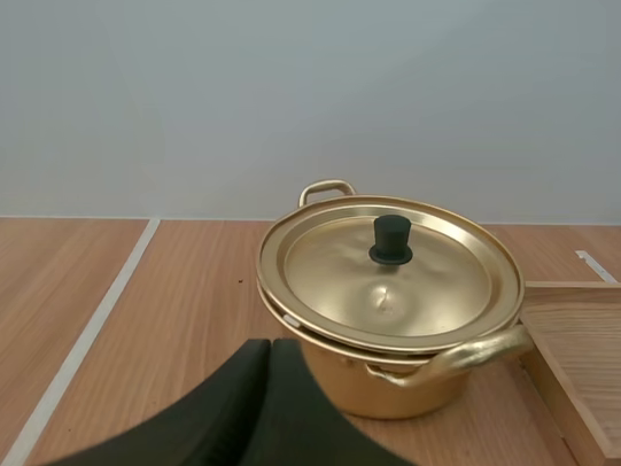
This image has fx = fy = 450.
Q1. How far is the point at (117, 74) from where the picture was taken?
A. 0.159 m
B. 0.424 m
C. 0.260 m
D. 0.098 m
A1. B

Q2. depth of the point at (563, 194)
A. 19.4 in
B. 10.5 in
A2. A

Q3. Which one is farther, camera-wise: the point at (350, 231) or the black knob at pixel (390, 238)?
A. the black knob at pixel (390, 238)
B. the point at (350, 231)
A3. B

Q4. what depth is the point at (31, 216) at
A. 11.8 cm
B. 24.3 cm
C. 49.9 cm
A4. C

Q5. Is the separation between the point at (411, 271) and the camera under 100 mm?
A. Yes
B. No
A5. B

